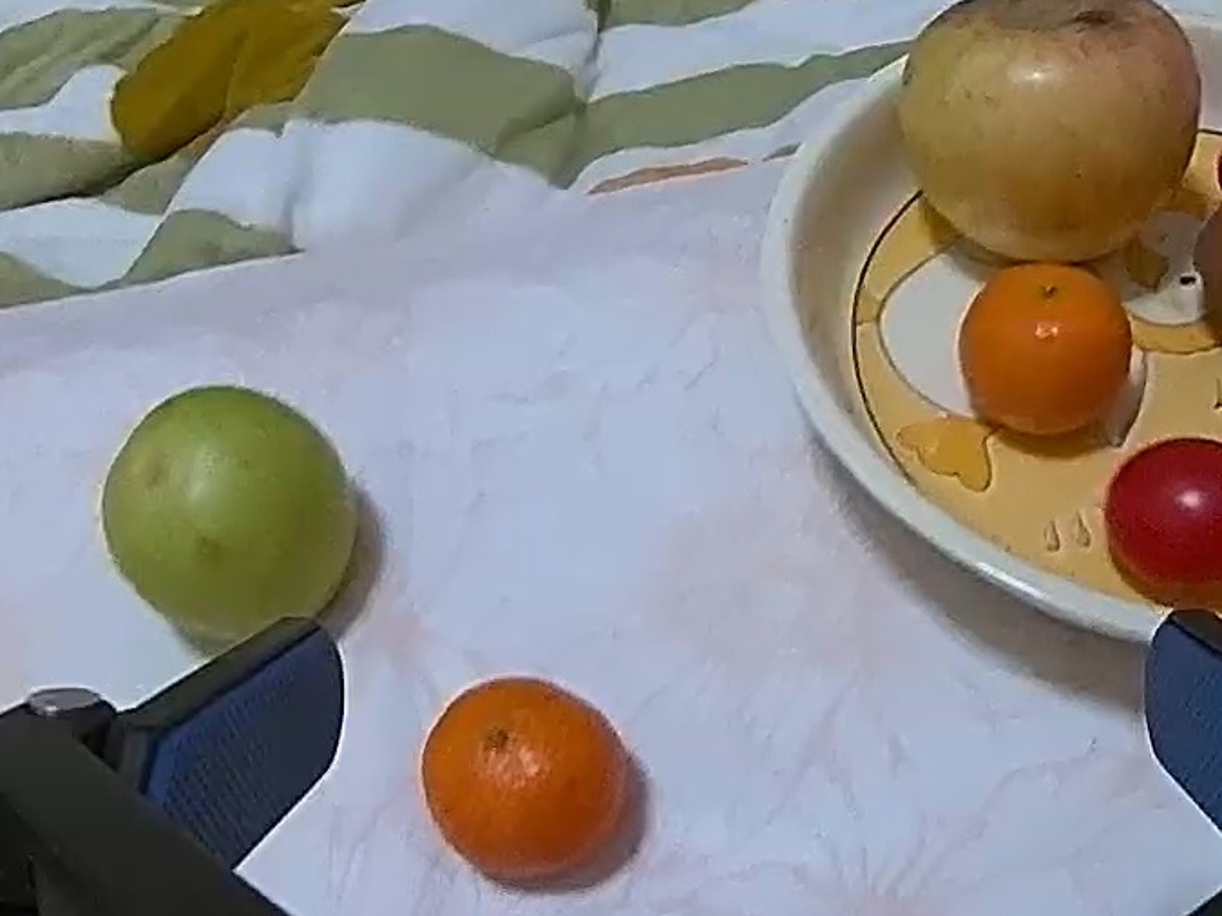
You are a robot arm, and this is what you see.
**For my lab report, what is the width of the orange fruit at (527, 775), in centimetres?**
Approximately 3.7 cm.

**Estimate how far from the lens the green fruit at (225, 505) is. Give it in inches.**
9.8 in.

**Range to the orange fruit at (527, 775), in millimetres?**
I'd say 221 mm.

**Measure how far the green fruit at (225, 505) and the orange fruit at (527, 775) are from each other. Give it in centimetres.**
I'd say 8.2 cm.

